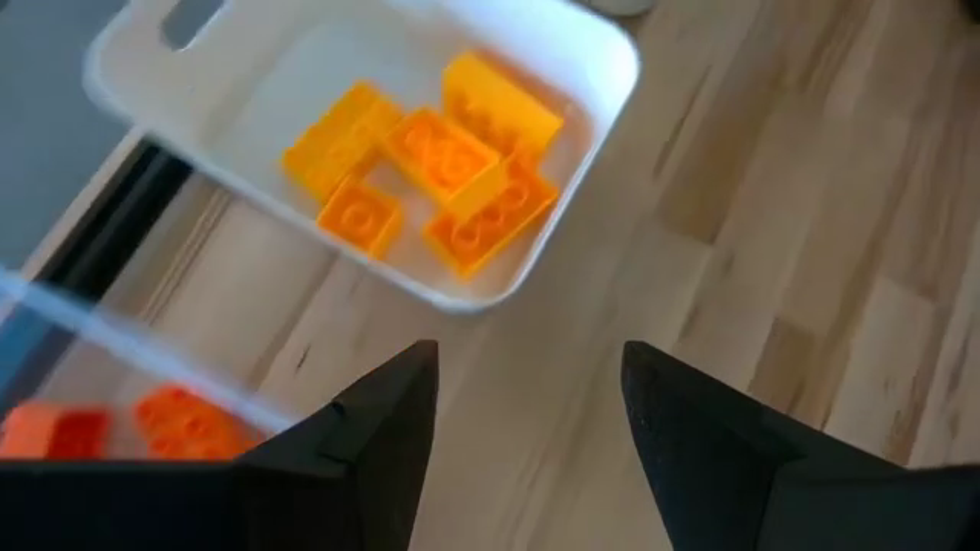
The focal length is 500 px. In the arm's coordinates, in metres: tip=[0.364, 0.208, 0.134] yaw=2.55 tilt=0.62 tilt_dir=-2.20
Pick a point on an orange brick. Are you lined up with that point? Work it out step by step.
Orange brick: pixel (467, 244)
Spot straight below the gripper: (507, 396)
Error right in the picture: about -0.020 m
Error up in the picture: about 0.070 m
Picture right, in the arm's axes = (cos(yaw), sin(yaw)) = (cos(2.55), sin(2.55)) = (-0.830, 0.558)
Picture up, in the arm's axes = (-sin(yaw), cos(yaw)) = (-0.558, -0.830)
Move = error right * picture right + error up * picture up = -0.020 * (-0.830, 0.558) + 0.070 * (-0.558, -0.830) = (-0.022, -0.069) m
Goal = tip + move = (0.364, 0.208) + (-0.022, -0.069) = (0.342, 0.139) m
Distance to move = sqrt((-0.022)^2 + (-0.069)^2) = 0.072 m
Lined up (within 0.02 m)? 0.072 >= 0.02, so no
